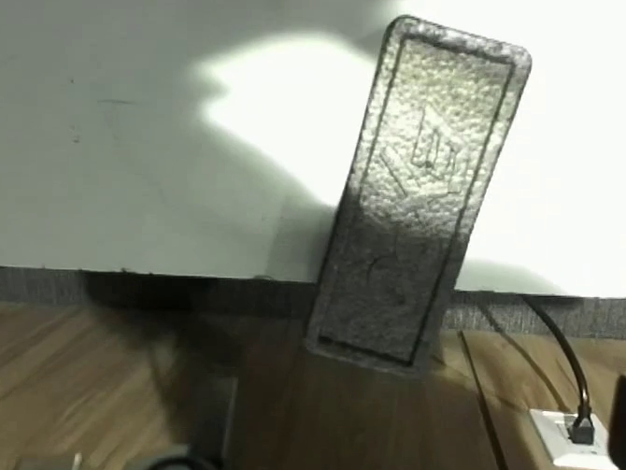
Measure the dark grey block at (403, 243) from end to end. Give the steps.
True size ~ 13.2 cm
Opposite edges: (369, 366), (463, 32)
Size in the image = sqrt((463 - 369)**2 + (366 - 32)**2) = 347 px
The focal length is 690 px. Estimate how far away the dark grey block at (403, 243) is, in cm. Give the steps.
Distance = focal length * true size / size in the image = 690 * 13.2 / 347 = 26.2 cm
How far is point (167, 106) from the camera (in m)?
0.274
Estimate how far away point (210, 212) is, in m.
0.283
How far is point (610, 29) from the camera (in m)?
0.244
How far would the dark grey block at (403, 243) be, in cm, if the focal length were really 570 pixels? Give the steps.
Distance = focal length * true size / size in the image = 570 * 13.2 / 347 = 21.7 cm
